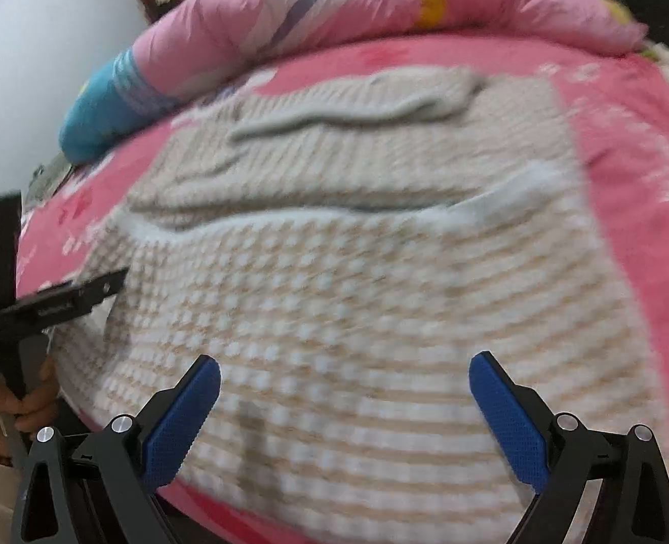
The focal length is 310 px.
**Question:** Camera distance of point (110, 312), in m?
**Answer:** 0.208 m

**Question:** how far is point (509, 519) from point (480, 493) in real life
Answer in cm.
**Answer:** 1.8 cm

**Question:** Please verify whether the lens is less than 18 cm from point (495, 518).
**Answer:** yes

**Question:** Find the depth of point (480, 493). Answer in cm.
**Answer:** 9.0 cm

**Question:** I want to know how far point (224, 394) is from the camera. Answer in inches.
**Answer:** 5.2 in

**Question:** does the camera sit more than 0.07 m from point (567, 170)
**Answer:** yes

